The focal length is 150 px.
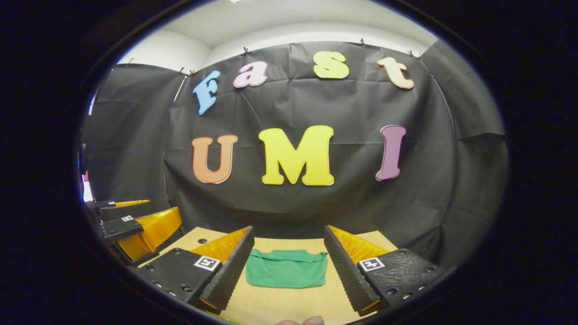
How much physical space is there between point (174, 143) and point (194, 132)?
0.638 feet

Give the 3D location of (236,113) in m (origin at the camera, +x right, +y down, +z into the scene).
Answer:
(-0.295, -0.332, 0.717)

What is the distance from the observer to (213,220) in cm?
76.1

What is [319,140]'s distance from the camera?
654mm

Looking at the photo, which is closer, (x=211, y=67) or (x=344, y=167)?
(x=344, y=167)

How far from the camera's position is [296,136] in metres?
0.674

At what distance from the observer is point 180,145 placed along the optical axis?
74.6 cm

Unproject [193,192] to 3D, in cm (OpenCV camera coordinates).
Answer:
(-60.0, 18.3, 74.8)

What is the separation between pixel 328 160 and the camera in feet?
2.147

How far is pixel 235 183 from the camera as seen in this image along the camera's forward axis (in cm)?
72.3

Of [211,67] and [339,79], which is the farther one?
[211,67]

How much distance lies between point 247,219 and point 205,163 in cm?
43.3

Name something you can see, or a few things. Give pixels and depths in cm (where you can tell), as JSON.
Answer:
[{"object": "light wooden desk", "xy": [289, 304]}, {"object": "black cloth wall", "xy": [289, 108], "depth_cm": 67.4}]

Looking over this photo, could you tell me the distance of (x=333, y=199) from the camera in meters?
0.669

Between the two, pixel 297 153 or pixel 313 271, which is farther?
pixel 297 153

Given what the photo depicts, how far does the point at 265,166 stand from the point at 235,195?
0.804 feet

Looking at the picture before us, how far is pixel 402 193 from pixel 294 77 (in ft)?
3.075

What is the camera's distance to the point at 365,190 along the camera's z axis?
644 millimetres
